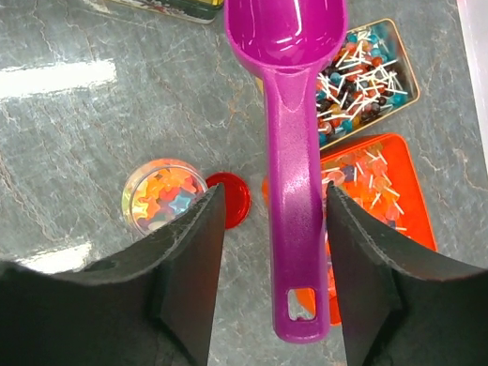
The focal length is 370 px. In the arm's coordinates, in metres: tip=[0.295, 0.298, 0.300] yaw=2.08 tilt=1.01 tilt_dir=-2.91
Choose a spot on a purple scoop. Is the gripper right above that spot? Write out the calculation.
Purple scoop: at (285, 13)
Going straight down, the gripper lands at: (276, 197)
Gap right in the image ~ 0.020 m
Gap up in the image ~ 0.095 m
Image right, in the arm's axes = (cos(yaw), sin(yaw)) = (cos(2.08), sin(2.08)) = (-0.487, 0.873)
Image up, in the arm's axes = (-sin(yaw), cos(yaw)) = (-0.873, -0.487)
Move = gap right * image right + gap up * image up = 0.020 * (-0.487, 0.873) + 0.095 * (-0.873, -0.487) = (-0.093, -0.029) m
New position = tip + move = (0.295, 0.298) + (-0.093, -0.029) = (0.202, 0.269) m
Distance to move = sqrt((-0.093)**2 + (-0.029)**2) = 0.097 m
Lined up (within 0.02 m)? 0.097 >= 0.02, so no
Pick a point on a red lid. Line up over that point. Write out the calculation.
Red lid: at (237, 191)
Going straight down, the gripper lands at: (276, 197)
Gap right in the image ~ 0.069 m, ignoring height (the point only appears left of the landing spot because of the viewpoint)
Gap up in the image ~ -0.008 m
Image right, in the arm's axes = (cos(yaw), sin(yaw)) = (cos(2.08), sin(2.08)) = (-0.487, 0.873)
Image up, in the arm's axes = (-sin(yaw), cos(yaw)) = (-0.873, -0.487)
Move = gap right * image right + gap up * image up = 0.069 * (-0.487, 0.873) + (-0.008) * (-0.873, -0.487) = (-0.027, 0.064) m
New position = tip + move = (0.295, 0.298) + (-0.027, 0.064) = (0.268, 0.362) m
Distance to move = sqrt((-0.027)**2 + 0.064**2) = 0.069 m
Lined up already (within 0.02 m)? 0.069 >= 0.02, so no
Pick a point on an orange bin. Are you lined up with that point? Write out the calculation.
Orange bin: at (412, 222)
Going straight down, the gripper lands at: (276, 197)
Gap right in the image ~ 0.312 m
Gap up in the image ~ -0.055 m
Image right, in the arm's axes = (cos(yaw), sin(yaw)) = (cos(2.08), sin(2.08)) = (-0.487, 0.873)
Image up, in the arm's axes = (-sin(yaw), cos(yaw)) = (-0.873, -0.487)
Move = gap right * image right + gap up * image up = 0.312 * (-0.487, 0.873) + (-0.055) * (-0.873, -0.487) = (-0.104, 0.299) m
New position = tip + move = (0.295, 0.298) + (-0.104, 0.299) = (0.191, 0.597) m
Distance to move = sqrt((-0.104)**2 + 0.299**2) = 0.317 m
Lined up (within 0.02 m)? 0.317 >= 0.02, so no
